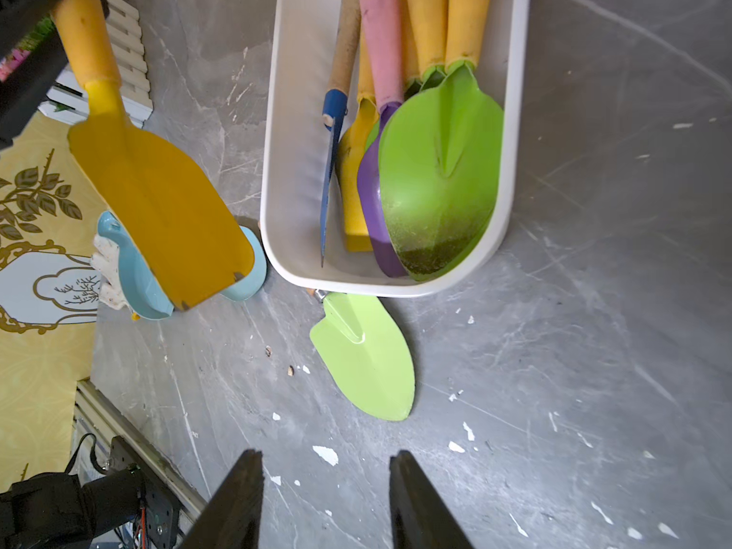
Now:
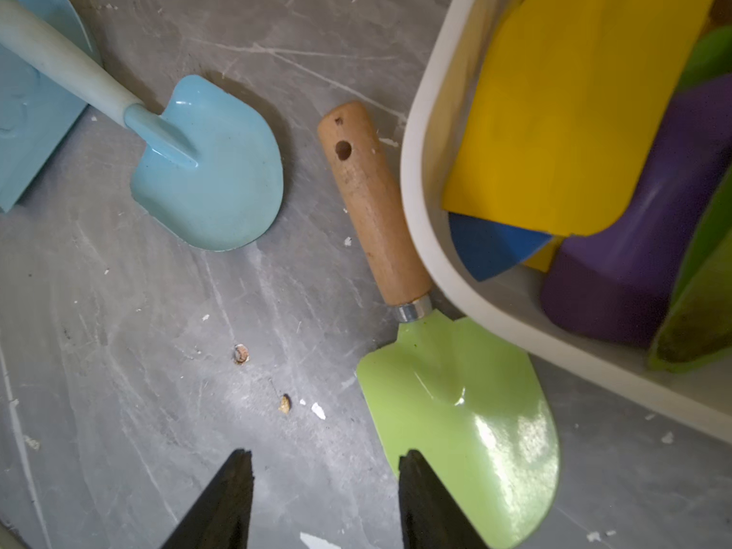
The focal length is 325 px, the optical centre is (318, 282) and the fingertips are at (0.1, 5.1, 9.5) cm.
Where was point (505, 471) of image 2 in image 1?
[390, 370]
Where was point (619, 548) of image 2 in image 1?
[468, 400]
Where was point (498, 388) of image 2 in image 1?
[375, 323]
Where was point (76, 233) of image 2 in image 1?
[197, 316]
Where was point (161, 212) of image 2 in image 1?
[224, 291]
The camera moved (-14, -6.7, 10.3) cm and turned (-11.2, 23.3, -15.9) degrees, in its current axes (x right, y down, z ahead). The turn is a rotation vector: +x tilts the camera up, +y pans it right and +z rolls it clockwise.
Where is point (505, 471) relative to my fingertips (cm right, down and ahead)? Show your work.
Same point in image 1: (390, 370)
Lens distortion: small
With the camera's turn undone = (390, 370) rotated by (11.2, -23.3, 15.9) degrees = (239, 302)
Parallax in x = 239 − 505 = -266 px
Pixels from centre = 239 − 318 = -79 px
Depth = (focal length × move right − pixels from centre × move ahead) ÷ parallax = (325 × (-14) − (-79) × 10.3) ÷ (-266) = (-4550 − (-813.7)) ÷ (-266) = -3736.3 ÷ (-266) = 14.0 cm
Right of the camera ≈ 8.0 cm
Down from the camera ≈ 7.5 cm
Offset = (right, down, depth) − fingertips = (8.0, 7.5, 14.0) − (0.1, 5.1, 9.5) = (7.9, 2.4, 4.5) cm
Would the fingertips close on that exact spot? no
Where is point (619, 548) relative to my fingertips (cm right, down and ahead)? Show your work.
Same point in image 1: (468, 400)
Lens distortion: small
With the camera's turn undone = (468, 400) rotated by (11.2, -23.3, 15.9) degrees = (300, 341)
Parallax in x = 300 − 619 = -319 px
Pixels from centre = 300 − 318 = -18 px
Depth = (focal length × move right − pixels from centre × move ahead) ÷ parallax = (325 × (-14) − (-18) × 10.3) ÷ (-319) = (-4550 − (-185.4)) ÷ (-319) = -4364.6 ÷ (-319) = 13.7 cm
Right of the camera ≈ 12.7 cm
Down from the camera ≈ 10.5 cm
Offset = (right, down, depth) − fingertips = (12.7, 10.5, 13.7) − (0.1, 5.1, 9.5) = (12.6, 5.4, 4.2) cm
Would the fingertips close on that exact spot? no
